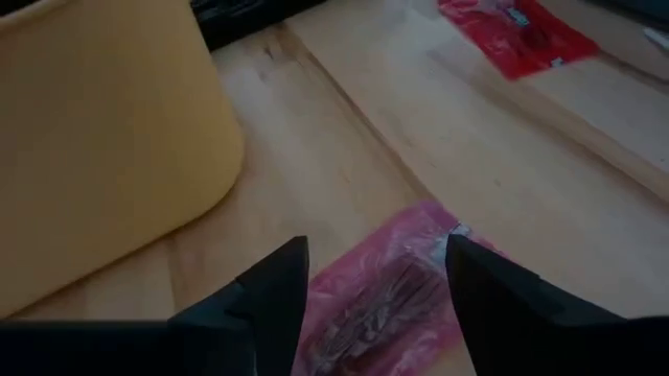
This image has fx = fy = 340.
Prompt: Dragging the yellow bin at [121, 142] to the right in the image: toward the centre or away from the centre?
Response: Toward the centre.

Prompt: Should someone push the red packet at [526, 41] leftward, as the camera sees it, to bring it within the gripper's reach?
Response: Yes.

